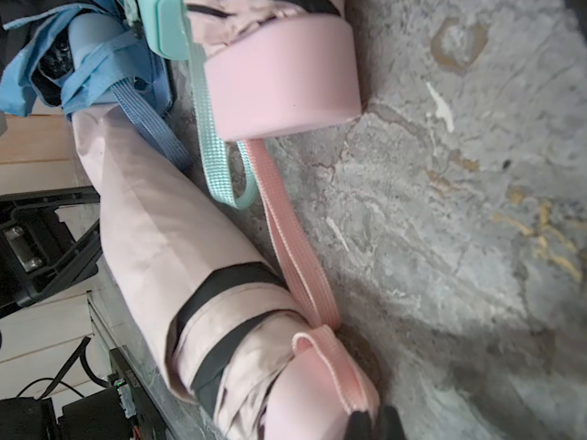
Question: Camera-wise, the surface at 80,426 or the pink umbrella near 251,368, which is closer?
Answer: the pink umbrella near 251,368

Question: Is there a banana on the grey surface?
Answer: No, there is no banana on it.

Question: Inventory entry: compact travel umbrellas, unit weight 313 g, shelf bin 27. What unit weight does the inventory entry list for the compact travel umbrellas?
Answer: The listed unit weight is 313 g.

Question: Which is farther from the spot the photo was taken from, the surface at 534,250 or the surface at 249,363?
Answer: the surface at 249,363

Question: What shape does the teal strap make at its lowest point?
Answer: It bends into a rounded U-shaped loop.

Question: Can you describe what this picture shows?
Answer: Folded umbrellas in pink, blue and teal with wrist straps are lying on a grey, stone-patterned surface, with some black equipment and cables off to the left.

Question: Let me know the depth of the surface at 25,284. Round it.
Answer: 0.27 meters

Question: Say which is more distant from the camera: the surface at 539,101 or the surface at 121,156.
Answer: the surface at 121,156

